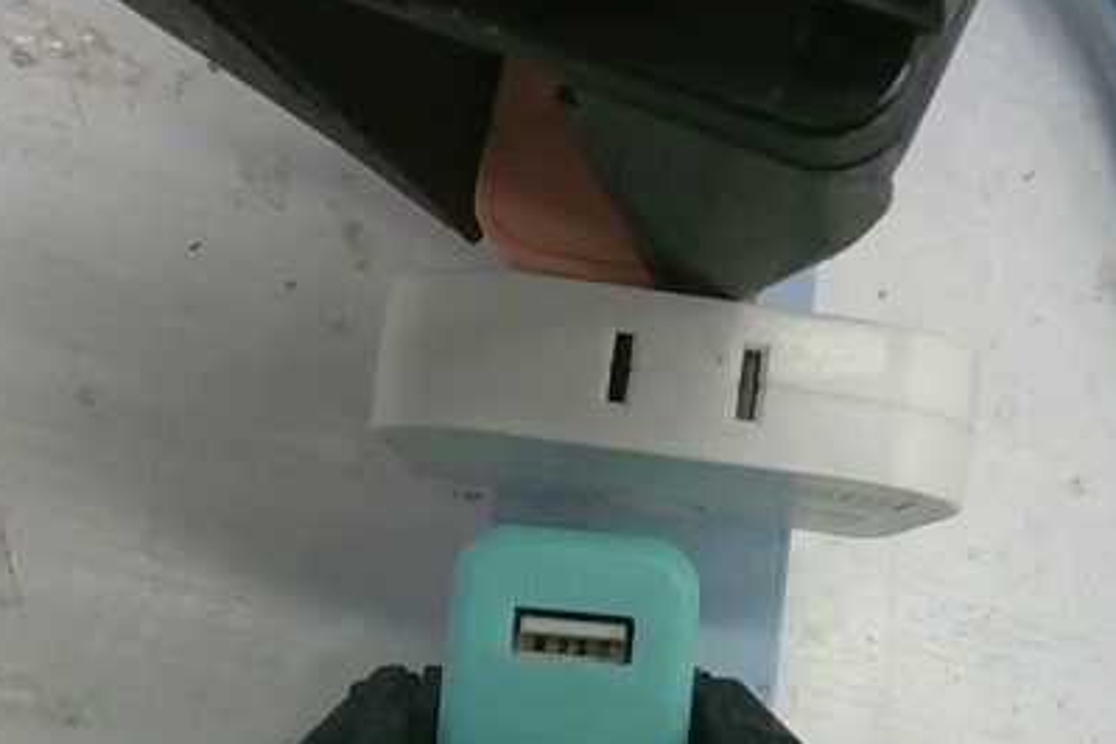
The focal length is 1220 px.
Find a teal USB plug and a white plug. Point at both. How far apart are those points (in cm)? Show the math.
Teal USB plug: at (566, 683), depth: about 12.7 cm
White plug: at (664, 398), depth: about 12.4 cm
Gap across the image: about 3.1 cm
Depth gap = 12.7 - 12.4 = 0.3 cm
Total distance = sqrt(gap across the image^2 + depth gap^2) = sqrt(3.1^2 + 0.3^2) = 3.1 cm
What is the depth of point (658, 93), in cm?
7.3
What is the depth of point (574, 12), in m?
0.072
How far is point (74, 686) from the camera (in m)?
0.175
